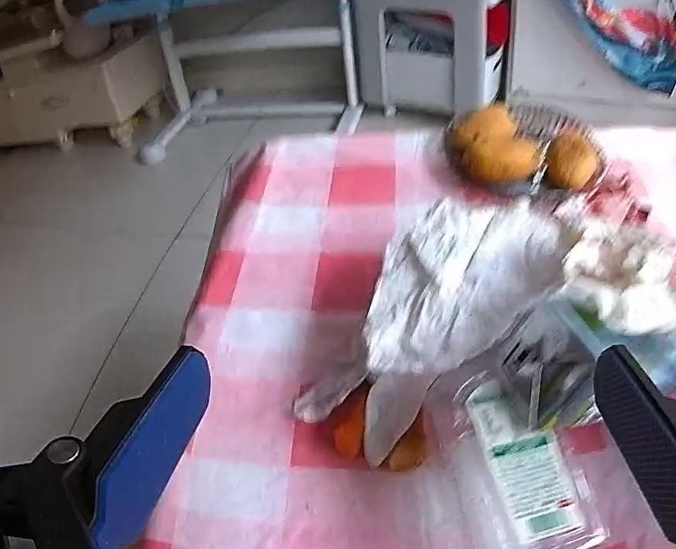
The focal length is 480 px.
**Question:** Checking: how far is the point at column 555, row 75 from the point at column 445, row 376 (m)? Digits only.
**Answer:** 1.20

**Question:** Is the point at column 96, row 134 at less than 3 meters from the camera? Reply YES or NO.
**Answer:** YES

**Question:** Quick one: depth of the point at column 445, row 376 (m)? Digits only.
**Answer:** 0.21

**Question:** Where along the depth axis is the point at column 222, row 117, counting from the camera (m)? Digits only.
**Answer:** 1.48

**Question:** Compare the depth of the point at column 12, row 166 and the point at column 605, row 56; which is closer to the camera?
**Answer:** point at column 605, row 56

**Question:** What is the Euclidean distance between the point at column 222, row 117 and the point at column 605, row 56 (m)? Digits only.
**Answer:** 1.18

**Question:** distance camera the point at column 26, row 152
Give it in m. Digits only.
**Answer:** 1.55

